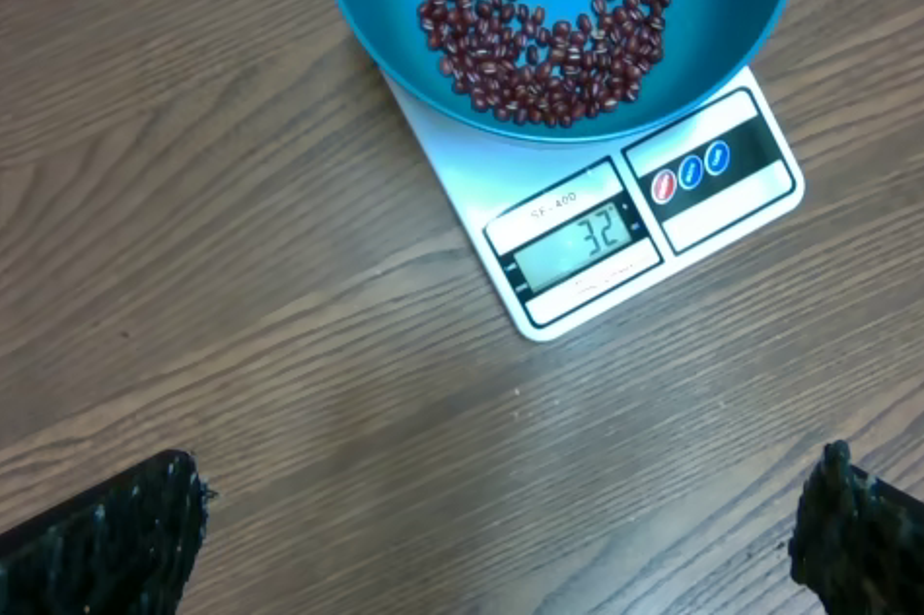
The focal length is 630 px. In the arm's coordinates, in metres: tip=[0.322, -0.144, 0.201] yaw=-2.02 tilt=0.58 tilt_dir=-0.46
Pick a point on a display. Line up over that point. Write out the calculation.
Display: pixel (572, 238)
Where the gripper would land: (505, 390)
Offset right in the image ≈ 0.029 m
Offset up in the image ≈ 0.071 m
Image right, in the arm's axes = (cos(yaw), sin(yaw)) = (cos(-2.02), sin(-2.02)) = (-0.434, -0.901)
Image up, in the arm's axes = (-sin(yaw), cos(yaw)) = (0.901, -0.434)
Move = offset right · image right + offset up · image up = 0.029 · (-0.434, -0.901) + 0.071 · (0.901, -0.434) = (0.051, -0.057) m
New position = tip + move = (0.322, -0.144) + (0.051, -0.057) = (0.373, -0.201) m
Length of the move = √(0.051² + (-0.057)²) = 0.076 m
Lined up to begin with (within 0.02 m)? 0.076 ≥ 0.02, so no
